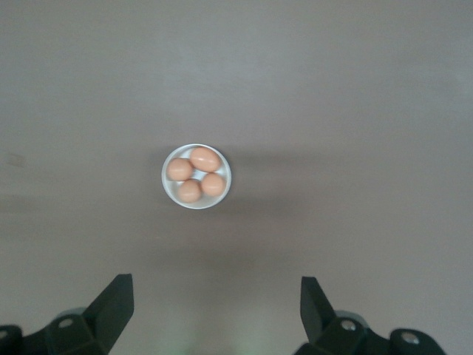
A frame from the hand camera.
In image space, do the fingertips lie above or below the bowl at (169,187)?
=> Below
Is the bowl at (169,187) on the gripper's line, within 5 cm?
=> No
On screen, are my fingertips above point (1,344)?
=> Yes
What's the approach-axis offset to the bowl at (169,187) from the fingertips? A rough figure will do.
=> About 36 cm
